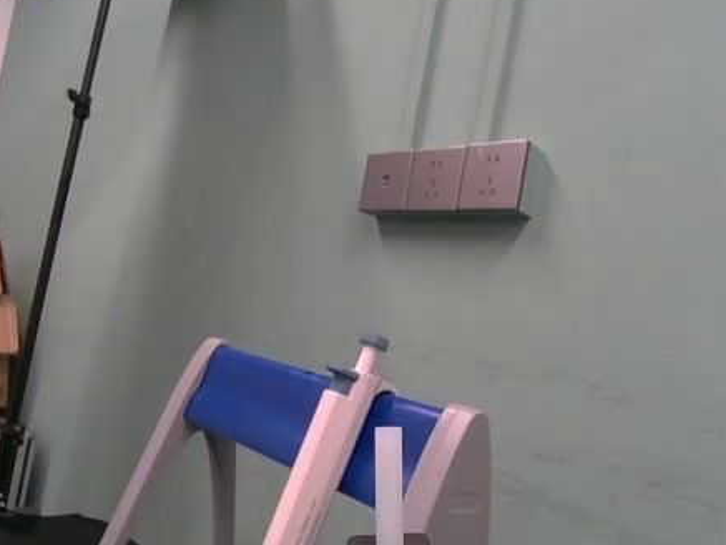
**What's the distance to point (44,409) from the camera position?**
168.6 centimeters

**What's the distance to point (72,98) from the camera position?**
113.5 centimeters

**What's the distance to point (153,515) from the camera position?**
124.6 centimeters

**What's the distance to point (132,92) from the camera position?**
167.6 centimeters

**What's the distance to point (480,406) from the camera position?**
81.0 centimeters

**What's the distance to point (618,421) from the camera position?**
69.5 centimeters

